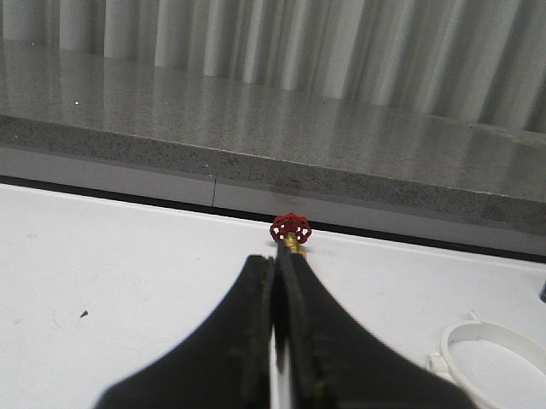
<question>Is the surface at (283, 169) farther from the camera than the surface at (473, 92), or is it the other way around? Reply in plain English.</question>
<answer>The surface at (473, 92) is deeper.</answer>
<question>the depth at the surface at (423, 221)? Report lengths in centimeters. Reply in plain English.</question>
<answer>It's roughly 60.2 centimeters from the lens.</answer>
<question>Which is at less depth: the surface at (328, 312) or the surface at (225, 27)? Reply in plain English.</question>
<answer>The surface at (328, 312) is the nearer one.</answer>
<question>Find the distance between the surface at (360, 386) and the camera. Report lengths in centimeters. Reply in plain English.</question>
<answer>Somewhere near 6.0 centimeters.</answer>
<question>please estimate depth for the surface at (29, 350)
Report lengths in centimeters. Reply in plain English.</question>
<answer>That's 32.6 centimeters.</answer>
